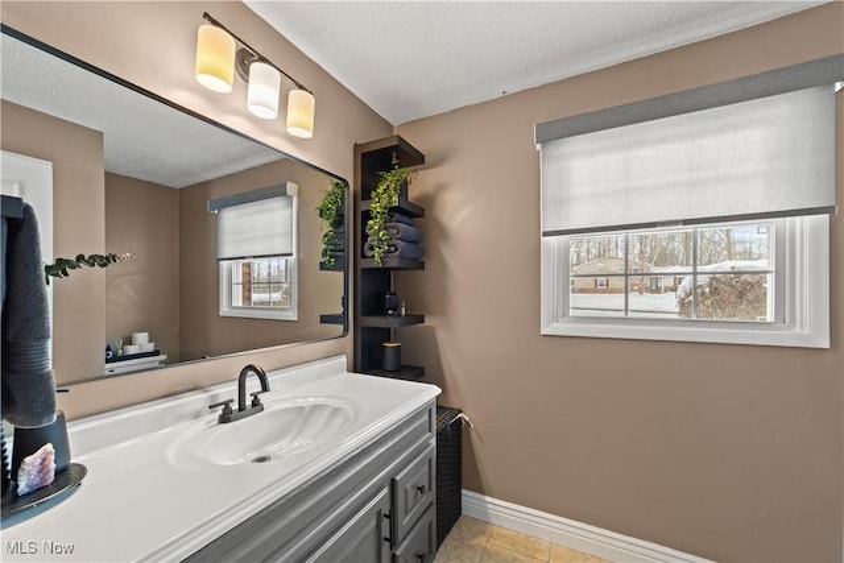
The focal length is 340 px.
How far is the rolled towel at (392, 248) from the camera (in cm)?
181.2
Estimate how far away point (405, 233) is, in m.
1.804
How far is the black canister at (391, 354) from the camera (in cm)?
192.8
